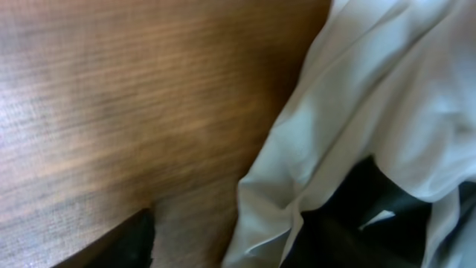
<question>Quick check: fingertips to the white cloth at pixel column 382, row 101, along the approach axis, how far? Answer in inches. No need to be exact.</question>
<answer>1 in.</answer>
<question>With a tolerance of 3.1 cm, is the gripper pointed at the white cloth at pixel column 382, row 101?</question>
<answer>No.</answer>
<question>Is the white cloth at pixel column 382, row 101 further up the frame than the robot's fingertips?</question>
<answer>Yes.</answer>
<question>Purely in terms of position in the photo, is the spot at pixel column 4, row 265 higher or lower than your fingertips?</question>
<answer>Lower.</answer>
